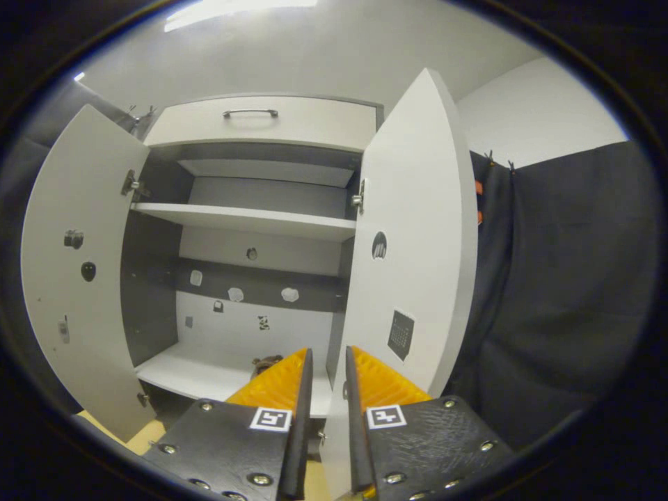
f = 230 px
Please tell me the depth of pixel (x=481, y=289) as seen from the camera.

About 72.4cm

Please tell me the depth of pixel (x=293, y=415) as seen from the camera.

About 6.6cm

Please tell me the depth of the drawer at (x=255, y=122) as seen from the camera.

About 36.0cm

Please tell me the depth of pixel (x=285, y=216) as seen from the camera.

About 38.1cm

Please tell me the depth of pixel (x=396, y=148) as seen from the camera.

About 22.3cm

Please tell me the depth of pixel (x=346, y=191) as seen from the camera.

About 66.6cm

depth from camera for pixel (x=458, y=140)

About 12.1cm

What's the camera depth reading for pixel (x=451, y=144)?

About 12.3cm

